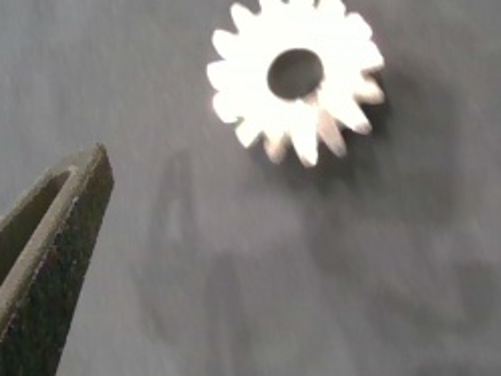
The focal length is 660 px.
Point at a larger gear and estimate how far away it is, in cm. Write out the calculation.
Pixel: (312, 27)
Edges: (236, 124), (362, 17)
Size in the image = √((362 − 236)² + (124 − 17)²) = 165 px
Actual size ≈ 4.2 cm
Distance from the camera = focal length × actual size ÷ size in the image = 660 × 4.2 ÷ 165 = 16.8 cm
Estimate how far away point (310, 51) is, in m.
0.164
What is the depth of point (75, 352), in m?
0.201
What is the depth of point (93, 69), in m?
0.189
